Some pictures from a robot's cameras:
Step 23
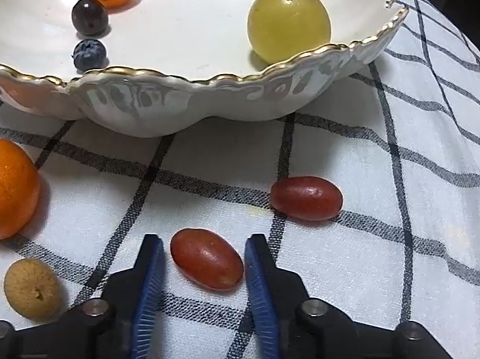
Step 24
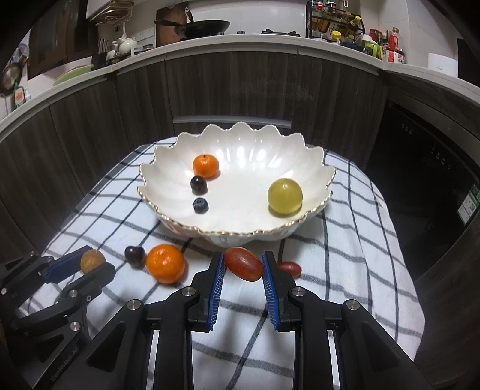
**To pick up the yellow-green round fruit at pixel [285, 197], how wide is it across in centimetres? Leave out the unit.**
4.6

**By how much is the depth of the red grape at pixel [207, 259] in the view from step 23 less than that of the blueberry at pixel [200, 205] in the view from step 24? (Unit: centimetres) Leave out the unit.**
14.0

